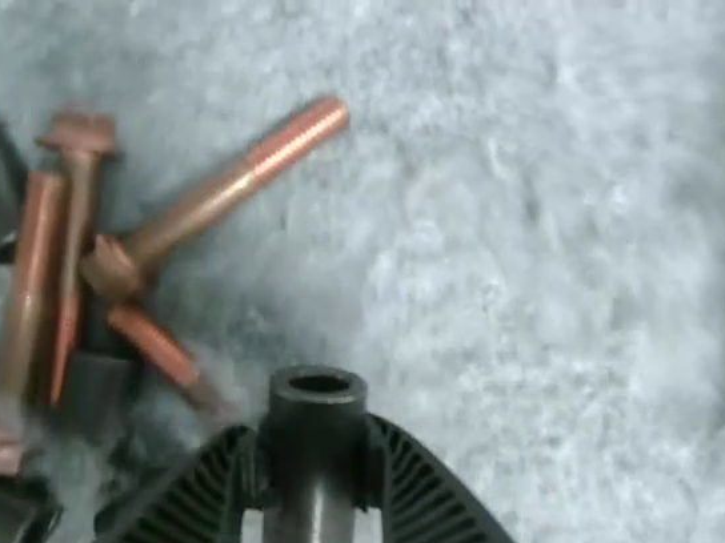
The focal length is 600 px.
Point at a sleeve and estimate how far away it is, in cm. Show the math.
Location: (307, 509)
Opposite edges: (268, 469), (371, 463)
Size in pixels = sqrt((371 - 268)^2 + (469 - 463)^2) = 103 px
Actual size: about 2.0 cm
Distance = focal length * actual size / size in pixels = 600 * 2.0 / 103 = 11.7 cm
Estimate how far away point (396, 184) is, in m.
0.151
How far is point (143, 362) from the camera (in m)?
0.155
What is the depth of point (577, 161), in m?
0.147
